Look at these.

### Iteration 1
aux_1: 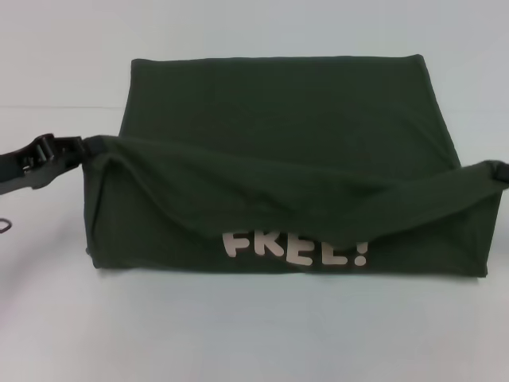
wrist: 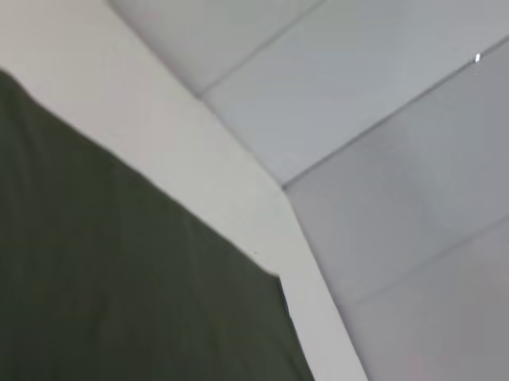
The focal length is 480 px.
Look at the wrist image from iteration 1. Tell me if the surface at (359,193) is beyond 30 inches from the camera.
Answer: Yes.
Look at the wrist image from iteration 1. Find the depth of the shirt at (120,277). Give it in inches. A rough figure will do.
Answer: Roughly 16 inches.

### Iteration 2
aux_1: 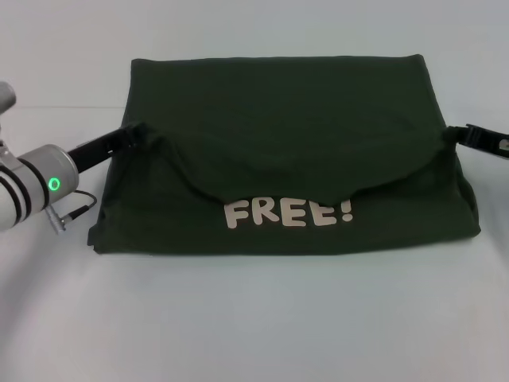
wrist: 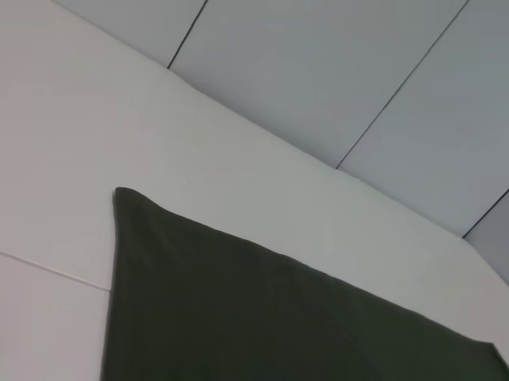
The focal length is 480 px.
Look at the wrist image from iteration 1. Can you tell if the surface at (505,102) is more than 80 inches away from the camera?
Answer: No.
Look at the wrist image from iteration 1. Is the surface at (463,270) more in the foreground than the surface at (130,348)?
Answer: No.

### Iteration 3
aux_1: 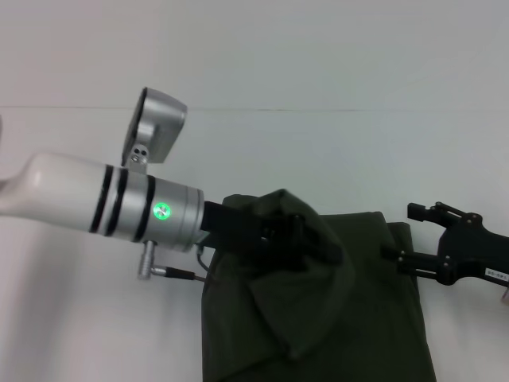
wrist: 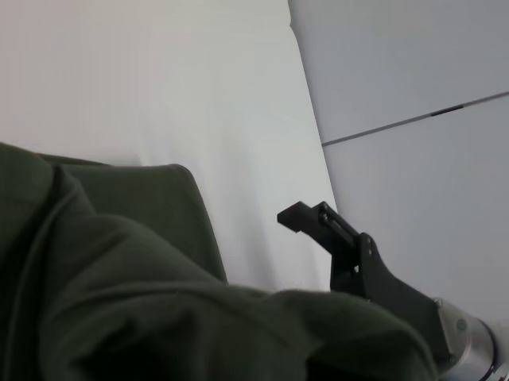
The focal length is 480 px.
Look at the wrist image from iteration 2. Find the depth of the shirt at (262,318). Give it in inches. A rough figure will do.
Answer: Roughly 15 inches.
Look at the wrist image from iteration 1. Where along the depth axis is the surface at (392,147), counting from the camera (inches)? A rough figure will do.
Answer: Roughly 45 inches.
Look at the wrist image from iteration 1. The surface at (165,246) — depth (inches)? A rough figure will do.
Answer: Roughly 20 inches.
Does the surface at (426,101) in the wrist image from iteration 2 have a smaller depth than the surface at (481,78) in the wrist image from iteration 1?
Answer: Yes.
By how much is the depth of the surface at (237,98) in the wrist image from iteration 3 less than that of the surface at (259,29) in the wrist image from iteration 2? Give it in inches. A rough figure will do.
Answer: 15 inches.
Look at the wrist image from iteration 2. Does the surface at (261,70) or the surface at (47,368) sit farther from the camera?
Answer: The surface at (261,70).
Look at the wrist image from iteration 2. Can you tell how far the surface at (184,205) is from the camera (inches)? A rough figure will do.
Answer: Roughly 18 inches.
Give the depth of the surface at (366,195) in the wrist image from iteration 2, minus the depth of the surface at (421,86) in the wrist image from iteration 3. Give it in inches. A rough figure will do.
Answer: 10 inches.
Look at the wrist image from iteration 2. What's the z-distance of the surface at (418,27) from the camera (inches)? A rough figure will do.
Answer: Roughly 34 inches.
